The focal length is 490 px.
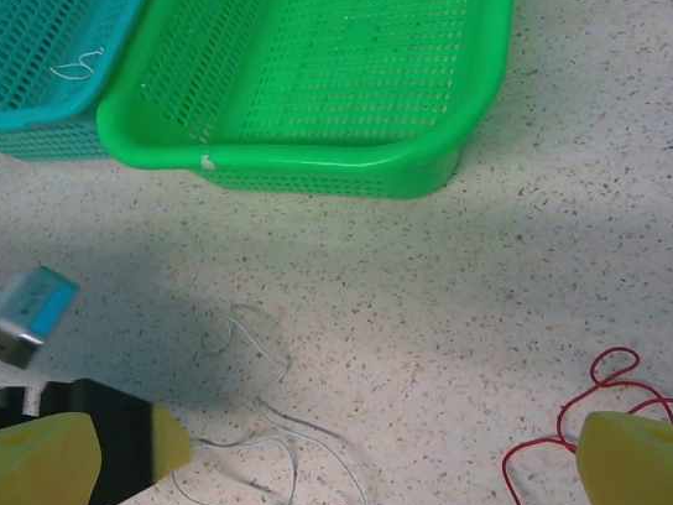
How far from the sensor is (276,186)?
1.095 feet

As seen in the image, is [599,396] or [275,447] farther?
[275,447]

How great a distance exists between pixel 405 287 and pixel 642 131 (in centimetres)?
17.3

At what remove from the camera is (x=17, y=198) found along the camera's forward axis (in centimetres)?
47.9

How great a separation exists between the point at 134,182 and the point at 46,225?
100mm

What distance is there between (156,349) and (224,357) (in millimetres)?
59

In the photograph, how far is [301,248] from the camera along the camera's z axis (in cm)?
34.3

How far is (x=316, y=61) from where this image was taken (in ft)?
1.343

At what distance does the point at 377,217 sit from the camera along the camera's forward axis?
13.09 inches

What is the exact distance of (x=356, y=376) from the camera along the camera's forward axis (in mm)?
292

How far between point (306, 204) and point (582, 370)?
207 millimetres

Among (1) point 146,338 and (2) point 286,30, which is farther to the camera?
(2) point 286,30

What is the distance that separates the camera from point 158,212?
405 mm

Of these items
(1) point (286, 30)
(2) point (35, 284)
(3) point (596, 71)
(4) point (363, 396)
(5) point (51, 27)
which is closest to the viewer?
(2) point (35, 284)

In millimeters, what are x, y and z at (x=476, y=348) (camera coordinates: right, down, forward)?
(80, 55, 276)

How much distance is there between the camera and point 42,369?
0.376 meters

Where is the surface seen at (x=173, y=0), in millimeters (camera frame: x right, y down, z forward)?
(-123, -190, 364)

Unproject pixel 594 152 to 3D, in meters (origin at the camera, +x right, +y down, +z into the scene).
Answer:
(0.160, -0.062, 0.300)

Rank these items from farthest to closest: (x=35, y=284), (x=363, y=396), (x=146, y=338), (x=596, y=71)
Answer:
(x=146, y=338), (x=596, y=71), (x=363, y=396), (x=35, y=284)

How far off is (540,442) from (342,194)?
0.190m

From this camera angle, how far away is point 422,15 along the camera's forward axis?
1.278 feet

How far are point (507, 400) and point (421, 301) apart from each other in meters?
0.074

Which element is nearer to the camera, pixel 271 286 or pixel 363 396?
pixel 363 396
